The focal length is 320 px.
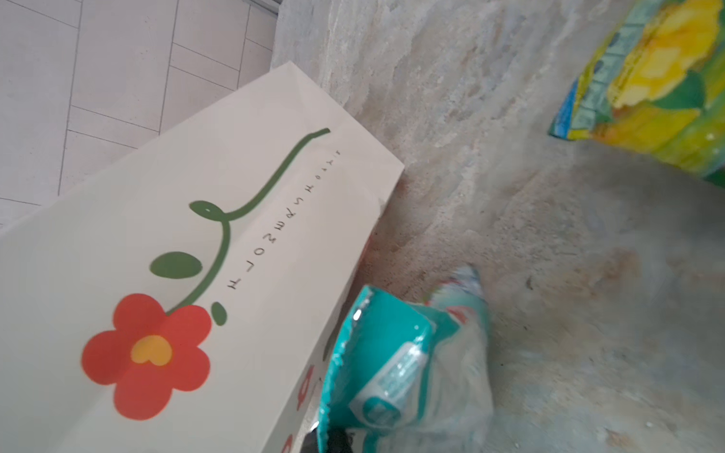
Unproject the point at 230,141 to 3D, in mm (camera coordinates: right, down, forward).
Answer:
(-74, -43, 176)

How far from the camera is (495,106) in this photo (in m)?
0.21

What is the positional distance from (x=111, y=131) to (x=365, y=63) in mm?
478

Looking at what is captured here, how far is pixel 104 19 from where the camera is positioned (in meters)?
0.53

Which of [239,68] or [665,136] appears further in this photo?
[239,68]

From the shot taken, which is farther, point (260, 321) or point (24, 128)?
point (24, 128)

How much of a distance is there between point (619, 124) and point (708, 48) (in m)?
0.03

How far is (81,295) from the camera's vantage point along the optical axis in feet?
0.34

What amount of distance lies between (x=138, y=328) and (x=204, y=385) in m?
0.03

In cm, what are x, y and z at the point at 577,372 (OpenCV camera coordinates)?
(9.1, 5.9, 14.4)

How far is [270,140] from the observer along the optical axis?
0.19 metres

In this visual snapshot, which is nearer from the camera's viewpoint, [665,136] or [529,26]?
[665,136]

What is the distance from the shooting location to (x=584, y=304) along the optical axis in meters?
0.15

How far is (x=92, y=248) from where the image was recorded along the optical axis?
11.4 centimetres

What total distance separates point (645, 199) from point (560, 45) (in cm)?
8.5

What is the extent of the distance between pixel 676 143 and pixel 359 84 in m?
0.27

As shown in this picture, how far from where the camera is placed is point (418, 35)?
27.7cm

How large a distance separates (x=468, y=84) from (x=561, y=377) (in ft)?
0.55

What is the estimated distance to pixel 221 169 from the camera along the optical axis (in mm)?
164

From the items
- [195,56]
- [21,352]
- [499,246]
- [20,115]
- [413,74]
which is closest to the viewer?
[21,352]

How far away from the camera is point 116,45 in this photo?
53.5 cm

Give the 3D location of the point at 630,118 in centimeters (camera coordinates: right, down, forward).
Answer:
(9.1, -3.4, 12.9)

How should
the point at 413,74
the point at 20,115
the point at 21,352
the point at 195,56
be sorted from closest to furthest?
the point at 21,352
the point at 413,74
the point at 20,115
the point at 195,56
